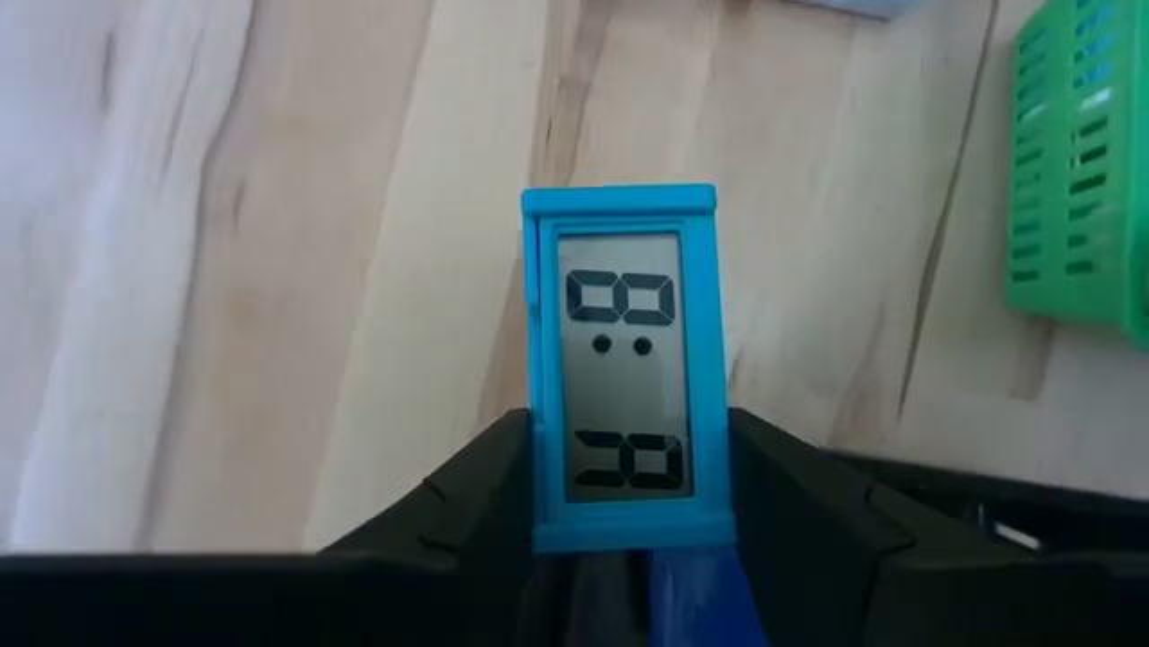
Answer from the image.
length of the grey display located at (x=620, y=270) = 1.7 inches
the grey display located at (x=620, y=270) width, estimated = 0.8 inches
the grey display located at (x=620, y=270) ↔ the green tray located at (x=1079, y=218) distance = 5.4 inches
